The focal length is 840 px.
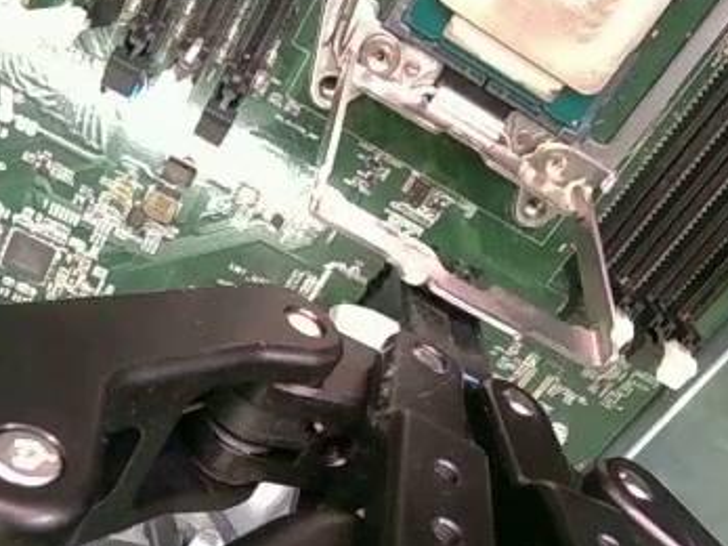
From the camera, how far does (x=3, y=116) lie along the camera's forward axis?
0.625 feet

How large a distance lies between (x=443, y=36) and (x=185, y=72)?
0.176ft

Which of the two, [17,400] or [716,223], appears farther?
[716,223]

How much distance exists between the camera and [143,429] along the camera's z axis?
9.3 cm

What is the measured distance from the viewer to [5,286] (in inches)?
8.27

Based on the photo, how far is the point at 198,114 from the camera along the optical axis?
0.190 metres

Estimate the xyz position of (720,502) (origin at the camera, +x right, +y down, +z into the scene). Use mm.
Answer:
(84, 54, 191)

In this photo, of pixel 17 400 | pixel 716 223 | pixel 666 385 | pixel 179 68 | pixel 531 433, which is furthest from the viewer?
pixel 666 385

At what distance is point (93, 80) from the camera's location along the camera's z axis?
0.614 ft

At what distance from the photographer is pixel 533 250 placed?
20.7cm

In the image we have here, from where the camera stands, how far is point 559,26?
0.175 m

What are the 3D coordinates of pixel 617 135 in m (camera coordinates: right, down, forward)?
(0.058, -0.031, 0.192)

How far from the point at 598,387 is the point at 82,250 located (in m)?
0.139

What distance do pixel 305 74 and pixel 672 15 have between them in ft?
0.259

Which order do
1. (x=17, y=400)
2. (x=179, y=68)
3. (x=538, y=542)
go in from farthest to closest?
(x=179, y=68)
(x=538, y=542)
(x=17, y=400)

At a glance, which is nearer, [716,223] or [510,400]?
[510,400]

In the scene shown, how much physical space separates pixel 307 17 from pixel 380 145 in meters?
0.032

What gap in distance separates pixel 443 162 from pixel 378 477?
0.118m

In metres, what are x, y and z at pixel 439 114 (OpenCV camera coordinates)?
(0.017, -0.034, 0.187)

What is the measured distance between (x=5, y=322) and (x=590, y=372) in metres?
0.171

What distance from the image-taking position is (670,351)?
20.3 cm

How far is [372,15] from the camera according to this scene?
178 millimetres

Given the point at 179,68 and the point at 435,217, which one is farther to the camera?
the point at 435,217
